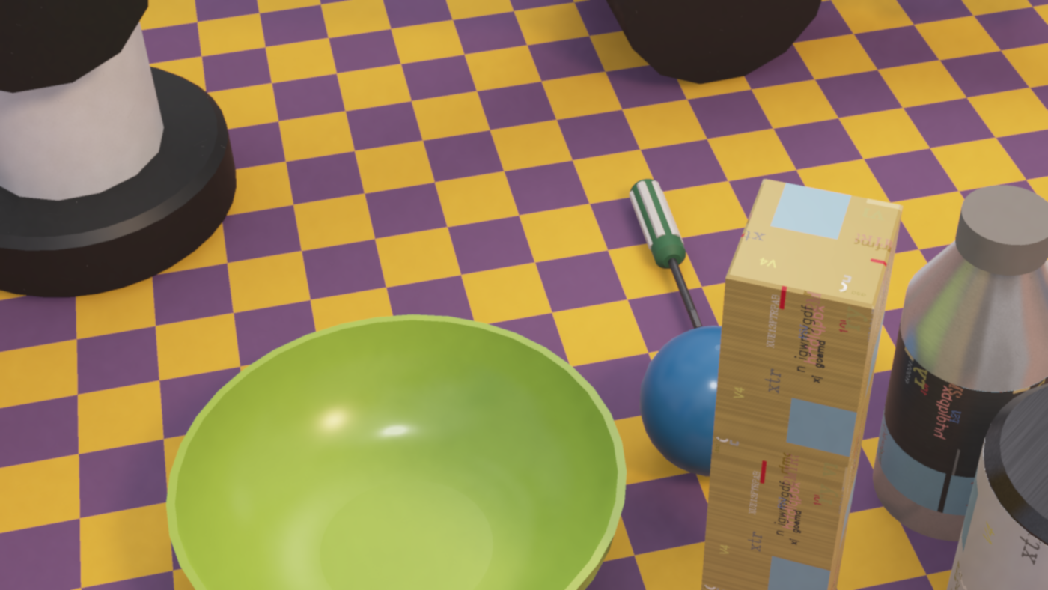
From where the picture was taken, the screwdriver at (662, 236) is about 69.1 cm away.
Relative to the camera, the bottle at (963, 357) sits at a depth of 52.3 cm.
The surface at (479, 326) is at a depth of 60.9 cm.
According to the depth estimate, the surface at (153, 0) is 86.9 cm from the camera.
